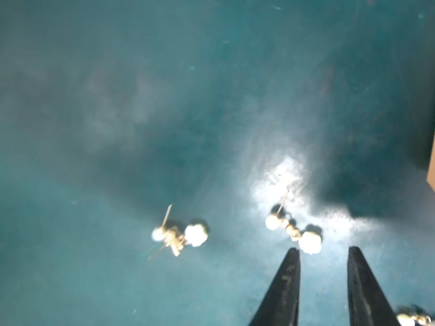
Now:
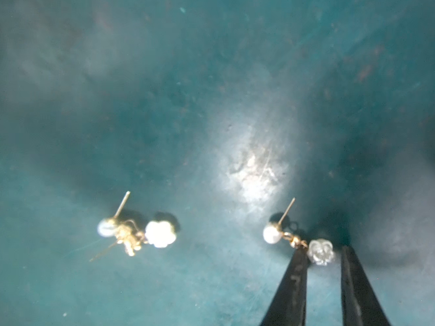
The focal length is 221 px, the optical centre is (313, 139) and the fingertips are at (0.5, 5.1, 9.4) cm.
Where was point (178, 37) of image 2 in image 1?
[191, 87]
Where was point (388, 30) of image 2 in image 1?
[336, 53]
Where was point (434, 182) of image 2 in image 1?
[399, 164]
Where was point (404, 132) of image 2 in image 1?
[365, 128]
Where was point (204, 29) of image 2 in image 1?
[209, 78]
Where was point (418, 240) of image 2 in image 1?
[398, 216]
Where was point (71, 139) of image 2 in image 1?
[129, 171]
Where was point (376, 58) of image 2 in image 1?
[332, 75]
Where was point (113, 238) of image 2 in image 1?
[163, 242]
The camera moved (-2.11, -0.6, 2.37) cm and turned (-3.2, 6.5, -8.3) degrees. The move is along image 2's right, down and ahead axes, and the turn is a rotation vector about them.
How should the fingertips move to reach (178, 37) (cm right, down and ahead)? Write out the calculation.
Match in image 1: (191, 87)
Lens distortion: small
Corrected for the turn = (191, 87) rotated by (3.2, -6.5, 8.3) degrees = (164, 49)
Parallax in x = 164 - 178 = -14 px
Pixels from centre = 164 - 313 = -149 px
Depth = (focal length * move right - pixels from centre * move ahead) / parallax = (221 * (-2.11) - (-149) * 2.37) / (-14) = (-466.31 - (-353.13)) / (-14) = -113.18 / (-14) = 8.1 cm
Right of the camera: about -4.9 cm
Down from the camera: about -3.5 cm
From the fingertips = (right, down, depth) - fingertips = (-4.9, -3.5, 8.1) - (0.5, 5.1, 9.4) = (-5.4, -8.6, -1.3) cm
Would closing now pinch that exact spot? no
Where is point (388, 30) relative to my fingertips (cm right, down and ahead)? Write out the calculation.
Match in image 1: (336, 53)
Lens distortion: small
Corrected for the turn = (336, 53) rotated by (3.2, -6.5, 8.3) degrees = (324, 42)
Parallax in x = 324 - 388 = -64 px
Pixels from centre = 324 - 313 = 11 px
Depth = (focal length * move right - pixels from centre * move ahead) / parallax = (221 * (-2.11) - 11 * 2.37) / (-64) = (-466.31 - 26.07) / (-64) = -492.38 / (-64) = 7.7 cm
Right of the camera: about 2.6 cm
Down from the camera: about -3.5 cm
From the fingertips = (right, down, depth) - fingertips = (2.6, -3.5, 7.7) - (0.5, 5.1, 9.4) = (2.1, -8.6, -1.7) cm
Would closing now pinch that exact spot? no
